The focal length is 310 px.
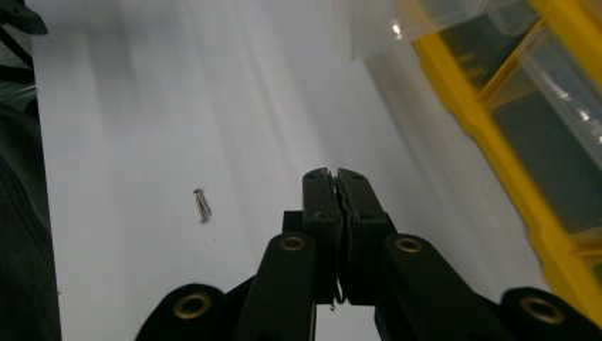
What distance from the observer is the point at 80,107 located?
0.306 m

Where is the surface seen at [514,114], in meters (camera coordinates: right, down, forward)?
(0.147, -0.038, 0.210)

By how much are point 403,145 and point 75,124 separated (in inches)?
12.23

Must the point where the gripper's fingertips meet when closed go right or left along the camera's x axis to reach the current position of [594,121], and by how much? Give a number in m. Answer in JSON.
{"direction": "right", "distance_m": 0.133}

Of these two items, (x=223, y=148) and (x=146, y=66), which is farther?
(x=146, y=66)

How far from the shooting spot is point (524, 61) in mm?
172

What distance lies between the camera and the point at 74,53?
331 mm

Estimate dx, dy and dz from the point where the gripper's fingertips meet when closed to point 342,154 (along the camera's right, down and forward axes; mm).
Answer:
(27, -20, 152)

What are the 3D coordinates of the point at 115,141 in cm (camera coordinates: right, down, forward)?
(-17.4, -2.7, 29.0)

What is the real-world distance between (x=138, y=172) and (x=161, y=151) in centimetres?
2.7

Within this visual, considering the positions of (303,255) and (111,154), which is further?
(111,154)

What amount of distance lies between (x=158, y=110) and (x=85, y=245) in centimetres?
13.5

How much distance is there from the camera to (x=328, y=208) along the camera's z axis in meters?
0.080

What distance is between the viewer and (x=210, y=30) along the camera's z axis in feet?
1.065

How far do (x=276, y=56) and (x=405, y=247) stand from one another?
27.6 cm

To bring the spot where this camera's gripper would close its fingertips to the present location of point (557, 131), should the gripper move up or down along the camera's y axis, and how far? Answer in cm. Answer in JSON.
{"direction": "up", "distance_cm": 3.0}

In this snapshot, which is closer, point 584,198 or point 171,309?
point 171,309

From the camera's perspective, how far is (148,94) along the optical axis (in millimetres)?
305

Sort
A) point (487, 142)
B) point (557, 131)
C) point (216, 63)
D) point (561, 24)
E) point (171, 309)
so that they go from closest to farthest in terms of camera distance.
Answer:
point (171, 309), point (561, 24), point (557, 131), point (487, 142), point (216, 63)

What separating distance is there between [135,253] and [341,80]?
234 mm

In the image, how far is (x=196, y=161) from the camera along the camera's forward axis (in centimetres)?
27.5

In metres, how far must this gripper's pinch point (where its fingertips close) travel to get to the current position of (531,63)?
0.147

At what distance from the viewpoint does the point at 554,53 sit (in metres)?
0.158

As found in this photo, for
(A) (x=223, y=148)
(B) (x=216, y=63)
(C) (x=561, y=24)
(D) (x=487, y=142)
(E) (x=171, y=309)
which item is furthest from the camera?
(B) (x=216, y=63)

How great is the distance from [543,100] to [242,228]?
8.77 inches

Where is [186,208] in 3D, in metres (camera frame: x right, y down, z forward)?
(-0.096, 0.032, 0.261)

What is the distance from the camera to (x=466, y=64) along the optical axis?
0.240 m
